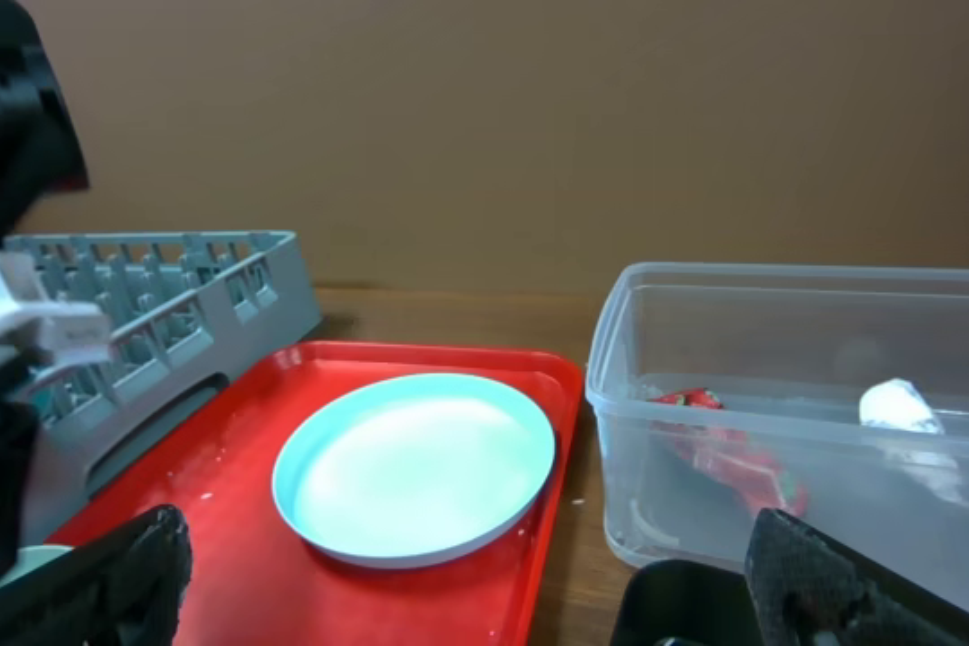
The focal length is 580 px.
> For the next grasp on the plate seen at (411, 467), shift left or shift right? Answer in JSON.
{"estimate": "left"}
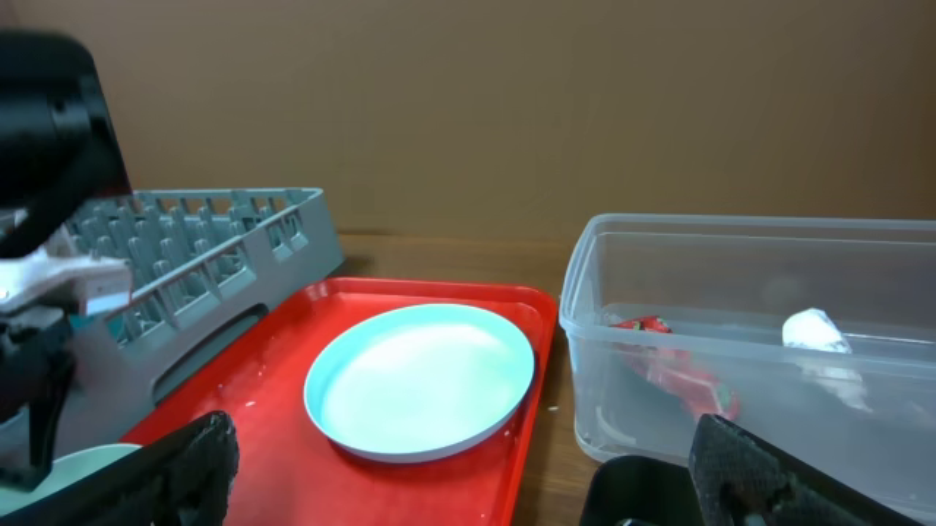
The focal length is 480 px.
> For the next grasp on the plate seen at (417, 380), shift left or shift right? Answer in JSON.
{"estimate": "left"}
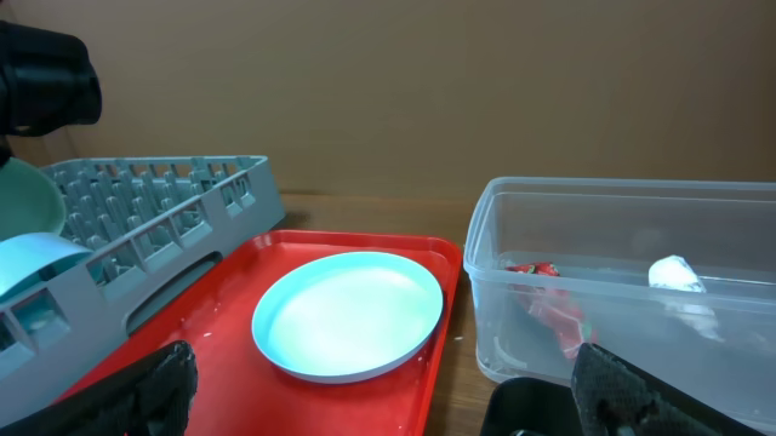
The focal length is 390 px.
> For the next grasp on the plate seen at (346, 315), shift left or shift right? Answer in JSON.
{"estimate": "left"}
